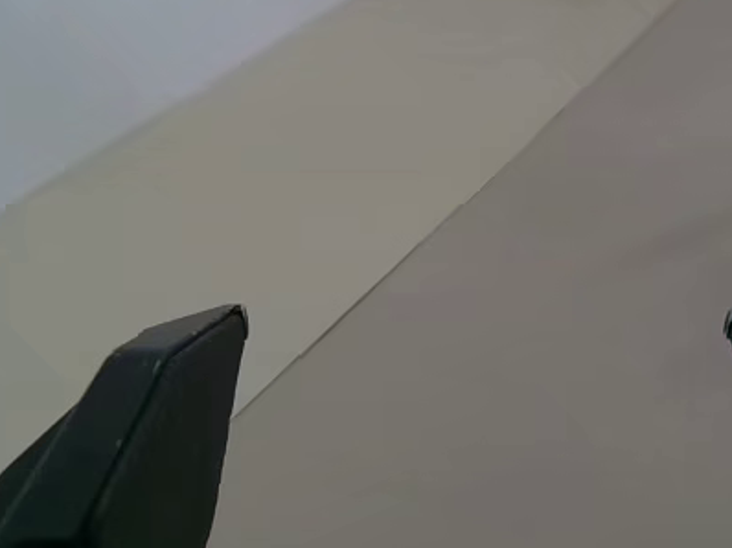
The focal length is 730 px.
Which is closer to where the photo was taken from, the point at <620, 74> or the point at <0, 515>?
Answer: point at <0, 515>
Which is closer to where the photo was taken from, the point at <225, 387> or the point at <22, 510>?
Answer: point at <22, 510>
Which is closer to where the photo was taken from, the point at <225, 403> or the point at <170, 388>?
Answer: point at <170, 388>
What's the depth to the point at <155, 346> (m)? No need to be exact. Number only.
Answer: 0.08
Using depth, how far is the point at <170, 388> from the point at <22, 510> (m)? No need to be exact. Number only.
Answer: 0.02
I'm wondering how far the point at <225, 387> is from the point at <620, 74>. Give it in m. No need to be exact. Number only.
Answer: 0.61
